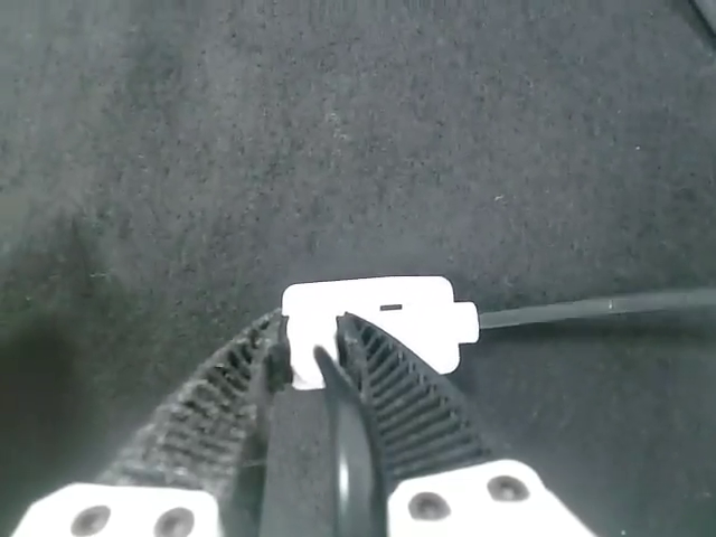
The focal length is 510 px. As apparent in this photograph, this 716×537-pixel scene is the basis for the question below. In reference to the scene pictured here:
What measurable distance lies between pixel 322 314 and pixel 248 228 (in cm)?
4.5

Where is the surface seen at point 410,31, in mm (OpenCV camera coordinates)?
(19, -74, 166)

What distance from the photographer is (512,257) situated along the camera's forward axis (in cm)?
15.9

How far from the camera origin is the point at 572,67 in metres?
0.163

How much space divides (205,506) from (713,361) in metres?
0.154

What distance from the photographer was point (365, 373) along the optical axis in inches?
4.15

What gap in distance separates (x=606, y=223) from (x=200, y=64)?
5.50 inches

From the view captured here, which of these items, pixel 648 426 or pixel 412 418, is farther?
pixel 648 426

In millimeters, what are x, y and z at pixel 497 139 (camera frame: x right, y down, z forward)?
(46, -39, 162)

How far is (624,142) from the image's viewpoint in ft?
0.527

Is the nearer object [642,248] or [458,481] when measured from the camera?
[458,481]

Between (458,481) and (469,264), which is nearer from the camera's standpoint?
(458,481)

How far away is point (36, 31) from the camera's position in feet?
0.557

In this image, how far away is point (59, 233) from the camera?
165 millimetres

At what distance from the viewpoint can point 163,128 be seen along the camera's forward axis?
0.546 ft

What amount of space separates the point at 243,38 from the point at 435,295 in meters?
0.105

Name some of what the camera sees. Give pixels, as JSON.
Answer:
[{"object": "white plastic outlet socket", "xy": [380, 319]}]

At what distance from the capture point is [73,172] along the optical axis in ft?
0.545
